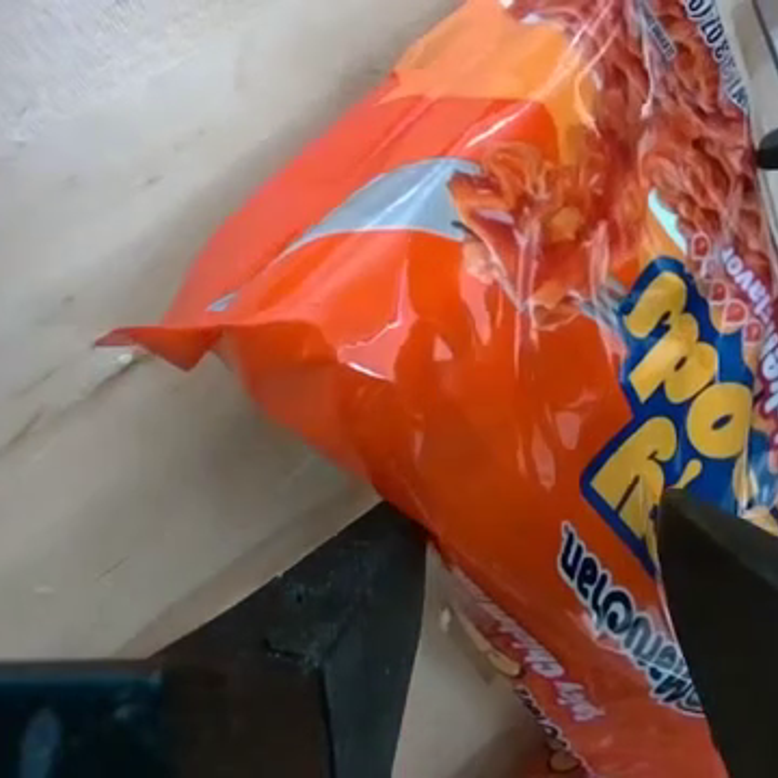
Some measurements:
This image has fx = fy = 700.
Which way and how far, horizontally and vertically, to line the fingers up with the red-orange Maruchan noodle packet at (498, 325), in centimetres? Answer in JSON. Count right and up as positive.
=> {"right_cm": -0.8, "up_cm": 3.4}
